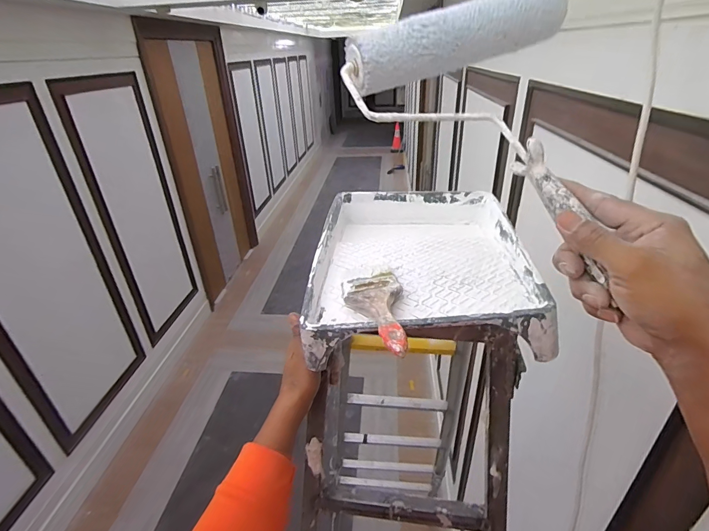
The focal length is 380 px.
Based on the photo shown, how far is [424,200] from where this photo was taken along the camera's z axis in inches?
27.82

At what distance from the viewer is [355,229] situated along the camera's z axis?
72.3cm

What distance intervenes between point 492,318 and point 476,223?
345 millimetres

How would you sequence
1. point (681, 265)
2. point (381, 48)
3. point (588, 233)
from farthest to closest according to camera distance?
1. point (381, 48)
2. point (588, 233)
3. point (681, 265)

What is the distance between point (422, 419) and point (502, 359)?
2.317 metres

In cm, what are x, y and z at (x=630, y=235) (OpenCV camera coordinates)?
(20.3, -2.2, 27.7)

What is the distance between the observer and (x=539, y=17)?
1.245 ft

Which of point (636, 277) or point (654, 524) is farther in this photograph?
point (654, 524)

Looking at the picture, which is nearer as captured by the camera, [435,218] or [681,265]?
[681,265]

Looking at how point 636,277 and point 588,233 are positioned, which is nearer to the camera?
point 636,277

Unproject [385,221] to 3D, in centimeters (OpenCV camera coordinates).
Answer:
(6.1, -8.4, 72.6)

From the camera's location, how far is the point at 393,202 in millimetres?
711

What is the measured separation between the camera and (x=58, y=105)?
2.162 m

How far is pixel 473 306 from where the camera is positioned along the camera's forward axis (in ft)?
1.466

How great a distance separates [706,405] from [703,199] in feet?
1.158

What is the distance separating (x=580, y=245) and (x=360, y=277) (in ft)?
0.902

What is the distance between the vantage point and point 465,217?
0.712 metres

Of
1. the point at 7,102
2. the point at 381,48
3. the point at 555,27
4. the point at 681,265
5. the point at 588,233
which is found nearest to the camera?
the point at 681,265

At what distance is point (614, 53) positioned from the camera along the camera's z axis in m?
0.685

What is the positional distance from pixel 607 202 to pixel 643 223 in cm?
2.9

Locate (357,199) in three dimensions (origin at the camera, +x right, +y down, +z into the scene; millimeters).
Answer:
(5, -126, 719)

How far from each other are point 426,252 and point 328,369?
231 millimetres

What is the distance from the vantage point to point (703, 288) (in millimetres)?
232
